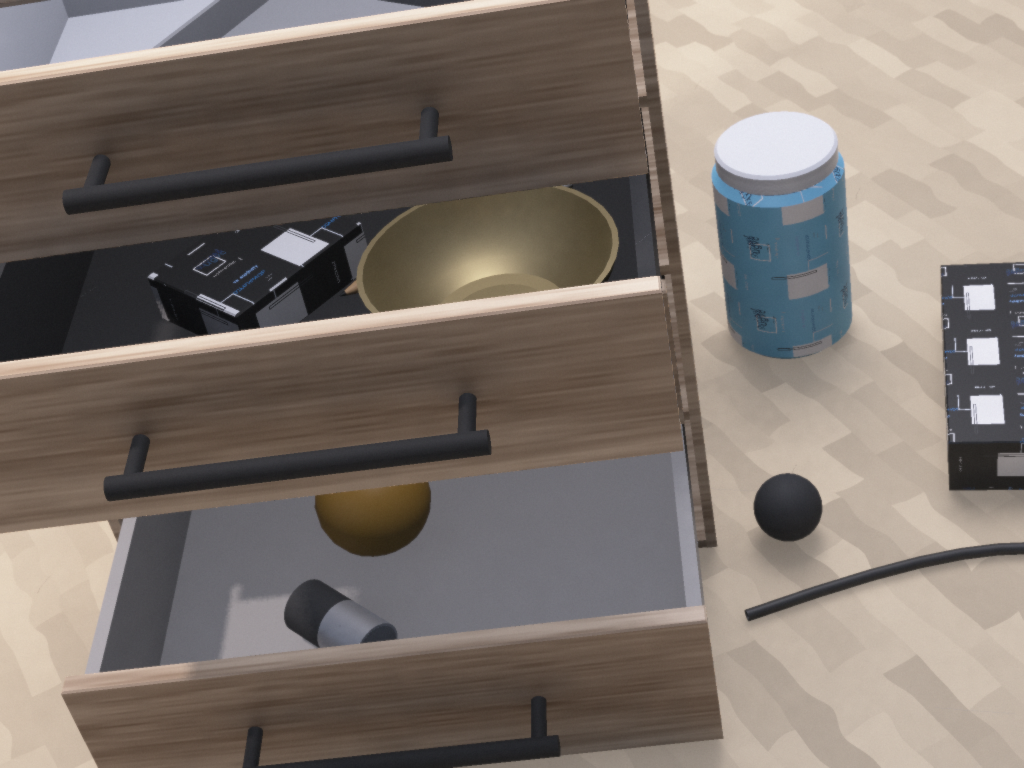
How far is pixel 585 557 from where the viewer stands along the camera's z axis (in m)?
1.029

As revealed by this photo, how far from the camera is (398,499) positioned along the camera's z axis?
102.0 cm

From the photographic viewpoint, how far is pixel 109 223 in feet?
2.624

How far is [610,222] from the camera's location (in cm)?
85.9

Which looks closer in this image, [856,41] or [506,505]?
[506,505]

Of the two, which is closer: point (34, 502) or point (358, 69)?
point (358, 69)

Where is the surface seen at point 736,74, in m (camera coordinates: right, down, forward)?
(0.185, -0.255, 1.438)

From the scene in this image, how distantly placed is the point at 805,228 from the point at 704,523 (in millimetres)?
200

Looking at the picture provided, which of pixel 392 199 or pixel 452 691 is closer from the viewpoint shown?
pixel 392 199

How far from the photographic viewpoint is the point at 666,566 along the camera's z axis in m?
1.012

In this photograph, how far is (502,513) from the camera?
1.069m

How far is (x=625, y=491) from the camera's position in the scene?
106.6 centimetres

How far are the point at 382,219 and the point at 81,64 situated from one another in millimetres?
250

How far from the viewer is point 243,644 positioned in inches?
40.17

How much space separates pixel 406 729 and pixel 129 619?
0.592 feet

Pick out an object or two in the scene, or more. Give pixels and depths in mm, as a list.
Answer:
- jar (783, 234): 1079 mm
- ball (788, 507): 998 mm

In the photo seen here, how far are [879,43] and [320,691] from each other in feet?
2.653

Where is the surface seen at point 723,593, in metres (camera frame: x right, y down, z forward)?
(0.121, 0.120, 1.001)
